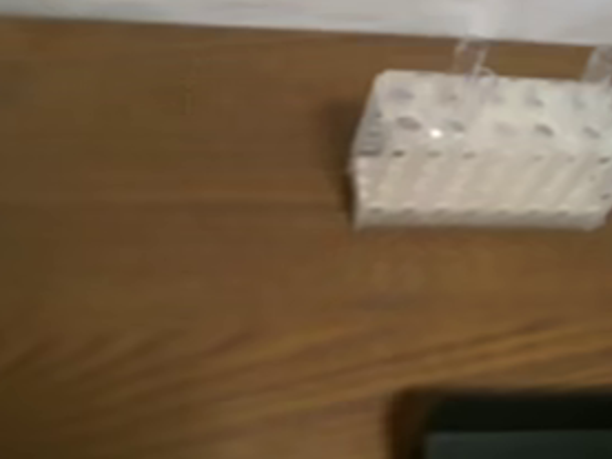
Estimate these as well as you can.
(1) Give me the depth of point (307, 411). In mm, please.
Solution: 410 mm
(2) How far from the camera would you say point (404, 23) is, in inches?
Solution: 23.2 in
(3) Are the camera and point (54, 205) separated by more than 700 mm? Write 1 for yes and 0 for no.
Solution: 0
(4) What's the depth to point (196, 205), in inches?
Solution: 18.8 in
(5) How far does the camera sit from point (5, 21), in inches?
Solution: 21.4 in
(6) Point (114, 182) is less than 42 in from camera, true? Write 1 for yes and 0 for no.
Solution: 1
